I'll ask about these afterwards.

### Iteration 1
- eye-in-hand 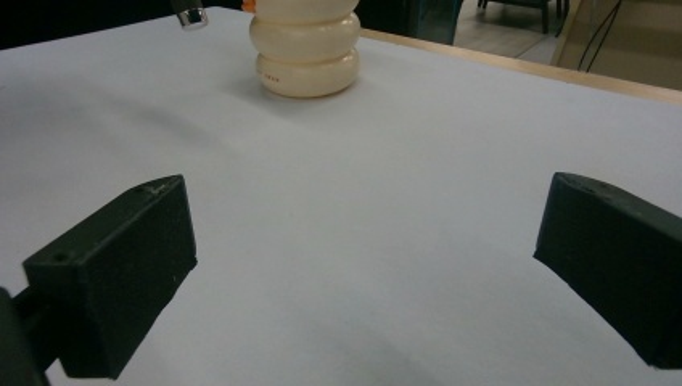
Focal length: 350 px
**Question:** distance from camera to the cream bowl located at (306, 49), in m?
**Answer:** 0.296 m

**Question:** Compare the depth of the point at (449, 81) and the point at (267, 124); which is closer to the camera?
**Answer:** The point at (267, 124)


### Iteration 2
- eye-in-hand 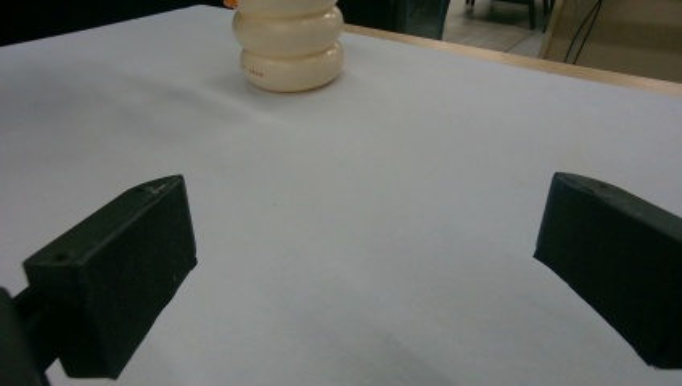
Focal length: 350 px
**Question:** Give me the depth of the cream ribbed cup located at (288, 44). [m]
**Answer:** 0.297 m

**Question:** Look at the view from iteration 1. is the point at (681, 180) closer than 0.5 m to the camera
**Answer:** Yes

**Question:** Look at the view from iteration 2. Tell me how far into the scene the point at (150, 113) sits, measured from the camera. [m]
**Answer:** 0.308 m


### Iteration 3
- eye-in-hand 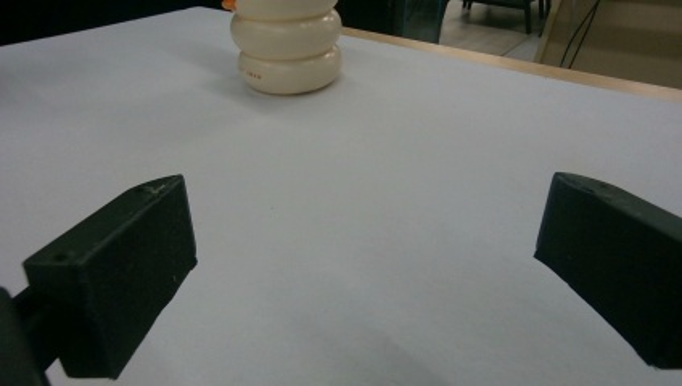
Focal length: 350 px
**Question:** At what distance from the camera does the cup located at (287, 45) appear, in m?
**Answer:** 0.297 m

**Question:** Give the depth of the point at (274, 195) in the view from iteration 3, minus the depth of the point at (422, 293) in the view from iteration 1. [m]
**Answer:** 0.054 m

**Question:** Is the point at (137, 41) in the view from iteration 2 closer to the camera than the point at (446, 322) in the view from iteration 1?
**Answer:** No

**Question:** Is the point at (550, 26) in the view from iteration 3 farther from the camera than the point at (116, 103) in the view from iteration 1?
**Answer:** Yes

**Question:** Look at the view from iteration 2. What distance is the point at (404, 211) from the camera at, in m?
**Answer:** 0.201 m

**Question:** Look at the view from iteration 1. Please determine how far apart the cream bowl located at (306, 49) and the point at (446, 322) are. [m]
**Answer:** 0.241 m

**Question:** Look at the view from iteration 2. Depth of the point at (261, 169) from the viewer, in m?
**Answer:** 0.237 m

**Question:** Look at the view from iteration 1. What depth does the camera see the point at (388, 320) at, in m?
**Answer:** 0.152 m

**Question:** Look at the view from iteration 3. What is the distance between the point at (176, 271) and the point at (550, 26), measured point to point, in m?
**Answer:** 1.599 m

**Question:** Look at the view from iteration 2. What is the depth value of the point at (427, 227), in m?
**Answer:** 0.190 m

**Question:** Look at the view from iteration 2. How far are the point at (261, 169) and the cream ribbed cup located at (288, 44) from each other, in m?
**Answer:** 0.127 m

